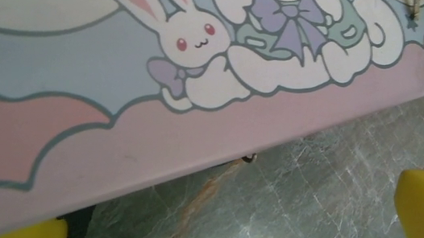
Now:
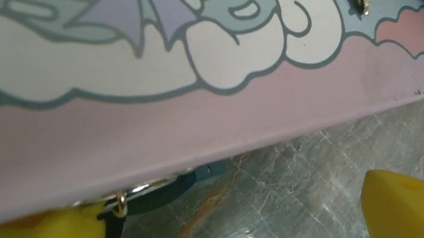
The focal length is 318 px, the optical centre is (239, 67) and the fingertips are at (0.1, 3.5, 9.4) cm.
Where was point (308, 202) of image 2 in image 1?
[334, 162]
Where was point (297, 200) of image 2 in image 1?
[326, 158]
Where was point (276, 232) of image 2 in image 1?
[307, 178]
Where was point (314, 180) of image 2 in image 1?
[342, 146]
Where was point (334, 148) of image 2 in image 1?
[361, 125]
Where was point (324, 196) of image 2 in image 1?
[348, 161]
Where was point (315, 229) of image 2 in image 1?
[337, 185]
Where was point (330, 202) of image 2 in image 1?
[352, 167]
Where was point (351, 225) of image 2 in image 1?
[366, 190]
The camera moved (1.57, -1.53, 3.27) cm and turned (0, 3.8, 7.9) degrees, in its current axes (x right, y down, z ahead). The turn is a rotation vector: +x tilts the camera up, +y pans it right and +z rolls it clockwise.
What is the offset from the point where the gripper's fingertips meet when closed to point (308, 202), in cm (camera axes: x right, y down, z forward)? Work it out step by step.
Match in image 1: (334, 162)
Lens distortion: small
Without the rotation = (334, 162) rotated by (0, -3.8, -7.9) degrees = (323, 148)
Parallax in y = 148 - 202 = -54 px
Pixels from centre = 148 - 67 = 81 px
Depth = (focal length * move down - pixels from centre * move ahead) / parallax = (318 * (-1.53) - 81 * 3.27) / (-54) = (-486.54 - 264.87) / (-54) = -751.41 / (-54) = 13.9 cm
Right of the camera = (x - centre x) * depth / focal length = (308 - 239) * 13.9 / 318 = 3.0 cm
Down from the camera = (y - centre y) * depth / focal length = (202 - 67) * 13.9 / 318 = 5.9 cm
From the fingertips = (right, down, depth) - fingertips = (3.0, 5.9, 13.9) - (0.1, 3.5, 9.4) = (2.9, 2.4, 4.5) cm
Between the fingers? no
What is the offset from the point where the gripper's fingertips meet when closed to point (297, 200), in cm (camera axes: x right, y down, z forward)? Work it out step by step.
Match in image 1: (326, 158)
Lens distortion: small
Without the rotation = (326, 158) rotated by (0, -3.8, -7.9) degrees = (315, 145)
Parallax in y = 145 - 200 = -55 px
Pixels from centre = 145 - 67 = 78 px
Depth = (focal length * move down - pixels from centre * move ahead) / parallax = (318 * (-1.53) - 78 * 3.27) / (-55) = (-486.54 - 255.06) / (-55) = -741.6 / (-55) = 13.5 cm
Right of the camera = (x - centre x) * depth / focal length = (297 - 239) * 13.5 / 318 = 2.5 cm
Down from the camera = (y - centre y) * depth / focal length = (200 - 67) * 13.5 / 318 = 5.6 cm
From the fingertips = (right, down, depth) - fingertips = (2.5, 5.6, 13.5) - (0.1, 3.5, 9.4) = (2.4, 2.1, 4.1) cm
Between the fingers? no
